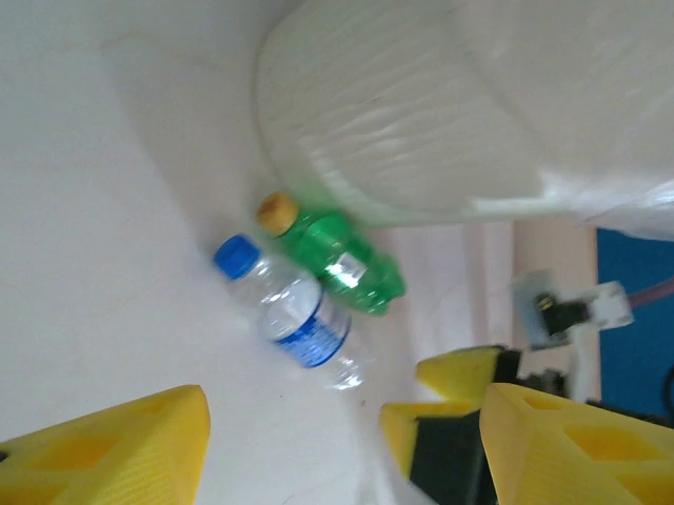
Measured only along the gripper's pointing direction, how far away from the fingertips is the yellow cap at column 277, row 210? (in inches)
About 8.7 inches
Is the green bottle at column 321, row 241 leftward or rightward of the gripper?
Left
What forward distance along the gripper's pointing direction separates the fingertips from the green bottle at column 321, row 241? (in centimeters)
About 22.3 centimeters
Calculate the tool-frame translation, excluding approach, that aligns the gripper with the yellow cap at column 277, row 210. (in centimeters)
Left 4.8 centimeters and down 3.4 centimeters
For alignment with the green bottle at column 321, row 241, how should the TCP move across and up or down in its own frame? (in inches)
Left 0.6 inches and down 2.4 inches
